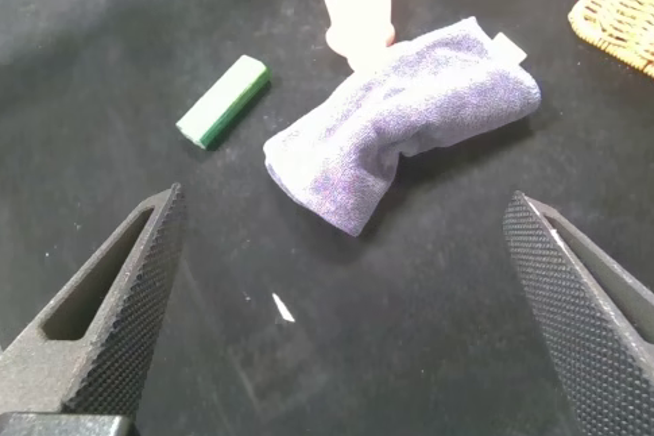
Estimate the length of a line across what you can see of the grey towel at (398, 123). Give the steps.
Real size ≈ 16.3 cm
Edge pixels: (294, 198), (498, 53)
Size in the image = √((498 − 294)² + (198 − 53)²) = 250 px
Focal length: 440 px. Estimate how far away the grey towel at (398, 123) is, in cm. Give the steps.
Distance = focal length × real size / size in the image = 440 × 16.3 / 250 = 28.7 cm
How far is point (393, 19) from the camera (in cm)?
35.5
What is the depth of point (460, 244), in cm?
26.2
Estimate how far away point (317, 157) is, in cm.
27.1
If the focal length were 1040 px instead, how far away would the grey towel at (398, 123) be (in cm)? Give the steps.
Distance = focal length × real size / size in the image = 1040 × 16.3 / 250 = 67.8 cm
